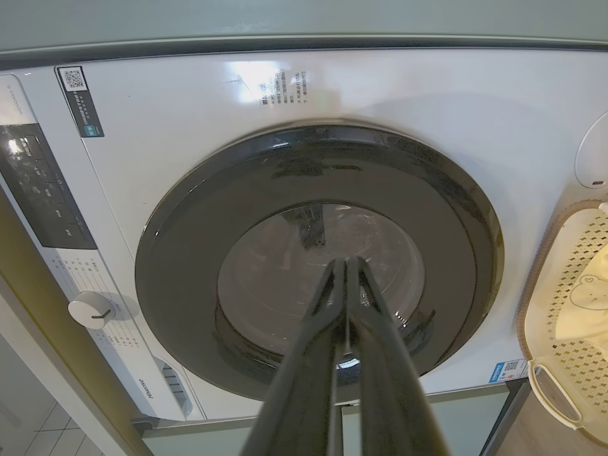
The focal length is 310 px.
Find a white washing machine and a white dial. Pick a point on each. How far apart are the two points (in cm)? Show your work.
White washing machine: pixel (203, 171), depth ~ 28.7 cm
White dial: pixel (90, 308), depth ~ 38.1 cm
Gap in the image plane ~ 24.8 cm
Depth gap = 38.1 - 28.7 = 9.4 cm
Distance = sqrt(gap in the image plane**2 + depth gap**2) = sqrt(24.8**2 + 9.4**2) = 26.5 cm
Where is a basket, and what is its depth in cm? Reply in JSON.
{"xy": [581, 390], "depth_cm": 42.2}
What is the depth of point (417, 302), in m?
0.449
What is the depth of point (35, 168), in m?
0.294
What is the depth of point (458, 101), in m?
0.321
